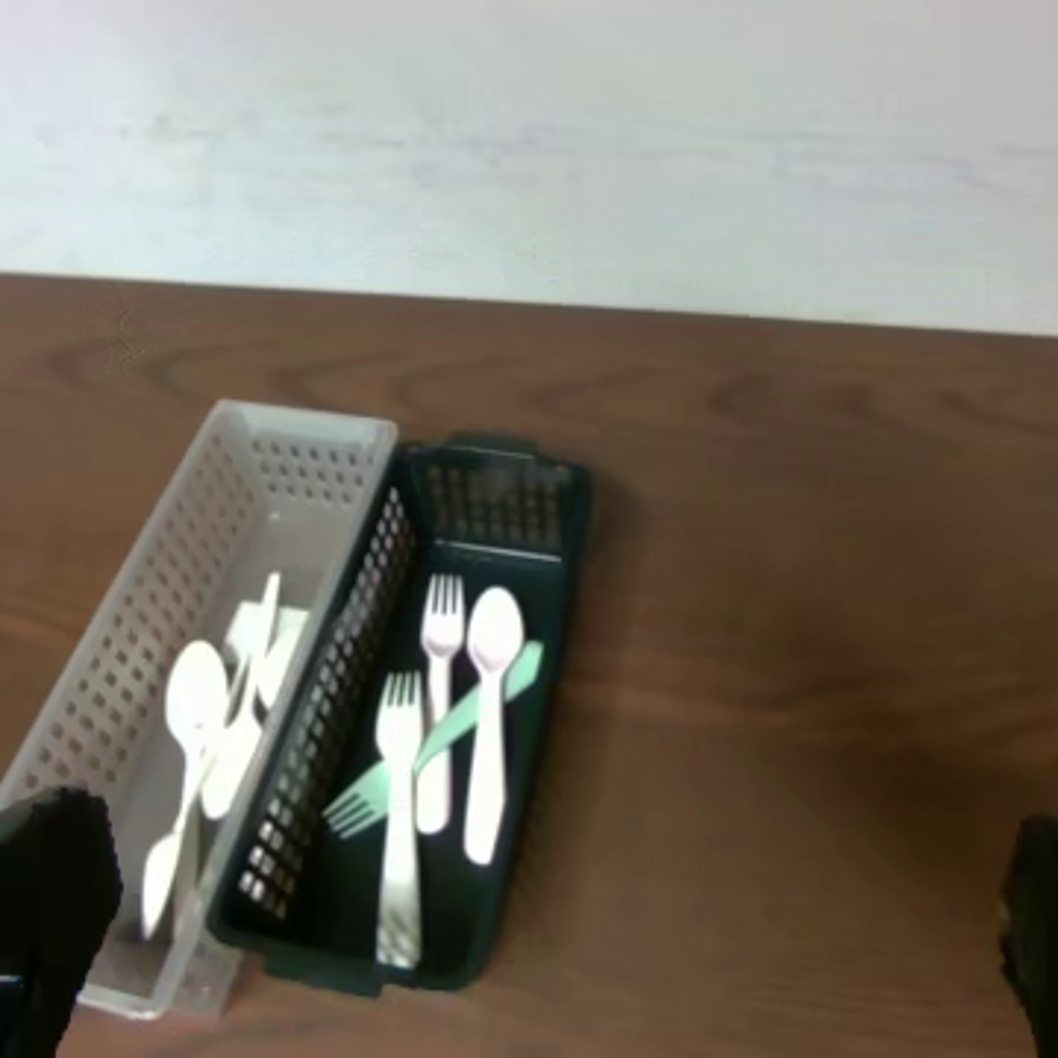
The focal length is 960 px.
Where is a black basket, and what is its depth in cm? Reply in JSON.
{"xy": [480, 504], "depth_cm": 59.9}
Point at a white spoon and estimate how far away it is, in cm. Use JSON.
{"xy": [198, 674], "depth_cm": 56.7}
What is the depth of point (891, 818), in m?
0.51
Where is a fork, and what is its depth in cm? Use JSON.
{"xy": [401, 709], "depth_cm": 54.3}
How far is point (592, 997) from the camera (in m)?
0.47
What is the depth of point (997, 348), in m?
0.72
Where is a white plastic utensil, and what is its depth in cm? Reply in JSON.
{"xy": [492, 618], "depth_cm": 57.0}
